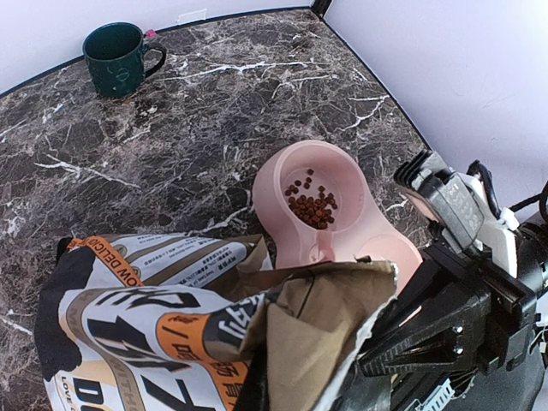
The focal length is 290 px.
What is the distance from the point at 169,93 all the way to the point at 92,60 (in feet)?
0.45

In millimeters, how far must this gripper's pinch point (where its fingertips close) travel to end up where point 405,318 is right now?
103

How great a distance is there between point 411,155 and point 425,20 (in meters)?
0.29

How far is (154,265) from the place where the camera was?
0.609 feet

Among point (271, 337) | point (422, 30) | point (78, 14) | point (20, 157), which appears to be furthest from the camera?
point (422, 30)

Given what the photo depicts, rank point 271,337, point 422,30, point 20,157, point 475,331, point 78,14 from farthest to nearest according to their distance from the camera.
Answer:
point 422,30, point 78,14, point 20,157, point 475,331, point 271,337

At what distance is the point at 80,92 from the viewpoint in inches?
14.80

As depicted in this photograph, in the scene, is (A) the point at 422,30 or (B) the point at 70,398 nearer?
(B) the point at 70,398

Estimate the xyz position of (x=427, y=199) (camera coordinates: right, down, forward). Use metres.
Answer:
(0.074, -0.003, 0.122)

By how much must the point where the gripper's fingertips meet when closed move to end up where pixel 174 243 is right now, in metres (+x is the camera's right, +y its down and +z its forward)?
(-0.069, -0.027, 0.113)

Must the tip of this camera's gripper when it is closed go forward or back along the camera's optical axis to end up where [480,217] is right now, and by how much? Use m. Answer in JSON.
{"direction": "forward", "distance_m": 0.034}

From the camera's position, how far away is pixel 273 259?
0.37 metres

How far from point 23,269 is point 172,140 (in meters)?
0.27

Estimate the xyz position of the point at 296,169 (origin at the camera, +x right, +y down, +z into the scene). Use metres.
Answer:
(0.043, -0.052, 0.415)

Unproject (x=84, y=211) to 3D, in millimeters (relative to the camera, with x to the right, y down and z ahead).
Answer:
(-233, 7, 326)

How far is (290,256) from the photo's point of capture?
34.7cm

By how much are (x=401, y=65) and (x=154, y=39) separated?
51.8 cm

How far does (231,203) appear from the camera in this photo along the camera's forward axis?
0.38 meters

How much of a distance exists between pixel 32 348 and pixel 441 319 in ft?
1.36

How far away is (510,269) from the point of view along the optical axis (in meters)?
0.13

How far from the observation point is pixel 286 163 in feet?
1.28

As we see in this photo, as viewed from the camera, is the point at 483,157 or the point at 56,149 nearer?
the point at 56,149

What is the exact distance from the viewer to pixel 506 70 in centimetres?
37.4

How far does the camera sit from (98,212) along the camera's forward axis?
1.087 feet

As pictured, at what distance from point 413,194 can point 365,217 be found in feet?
0.81

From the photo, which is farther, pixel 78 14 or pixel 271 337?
pixel 78 14

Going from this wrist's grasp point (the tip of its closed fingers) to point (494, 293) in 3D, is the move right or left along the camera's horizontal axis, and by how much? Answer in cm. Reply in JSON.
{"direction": "right", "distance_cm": 12.8}
